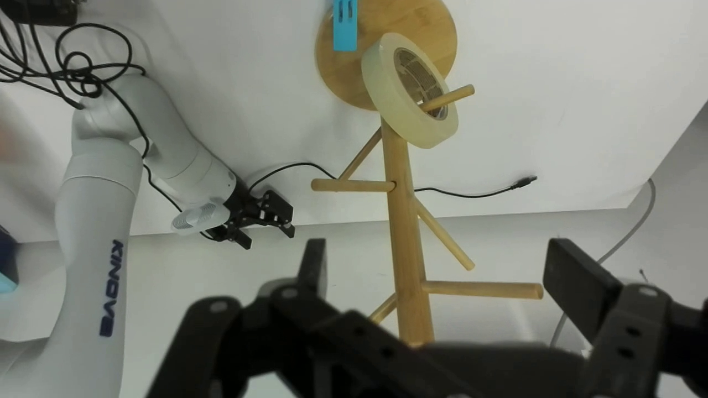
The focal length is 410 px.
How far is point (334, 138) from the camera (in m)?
0.59
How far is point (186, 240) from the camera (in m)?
0.79
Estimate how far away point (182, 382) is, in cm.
8.3
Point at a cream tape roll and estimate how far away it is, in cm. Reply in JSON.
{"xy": [399, 94], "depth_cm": 33.1}
